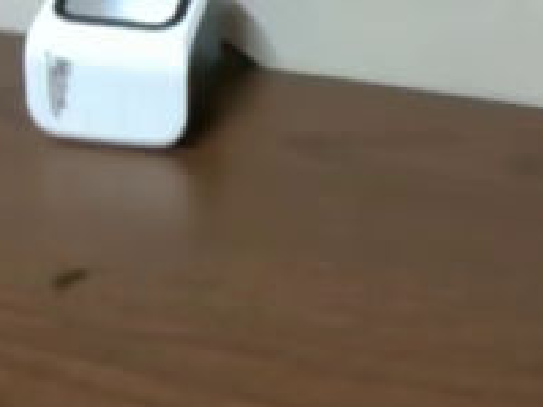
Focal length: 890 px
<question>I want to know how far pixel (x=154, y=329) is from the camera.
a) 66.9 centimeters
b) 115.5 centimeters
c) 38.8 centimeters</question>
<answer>c</answer>
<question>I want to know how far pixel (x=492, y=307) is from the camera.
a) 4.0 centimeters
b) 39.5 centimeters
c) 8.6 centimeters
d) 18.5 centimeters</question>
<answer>b</answer>
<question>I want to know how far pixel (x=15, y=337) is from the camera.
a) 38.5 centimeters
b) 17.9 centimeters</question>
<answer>a</answer>
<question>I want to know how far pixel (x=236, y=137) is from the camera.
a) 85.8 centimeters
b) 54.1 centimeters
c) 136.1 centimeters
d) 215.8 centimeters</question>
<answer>b</answer>
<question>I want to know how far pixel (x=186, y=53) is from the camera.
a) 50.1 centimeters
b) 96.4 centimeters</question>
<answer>a</answer>
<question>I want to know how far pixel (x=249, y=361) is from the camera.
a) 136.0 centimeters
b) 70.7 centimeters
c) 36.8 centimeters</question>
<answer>c</answer>
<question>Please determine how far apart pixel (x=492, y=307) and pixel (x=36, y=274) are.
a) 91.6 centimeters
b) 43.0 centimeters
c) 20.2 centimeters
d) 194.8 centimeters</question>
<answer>c</answer>
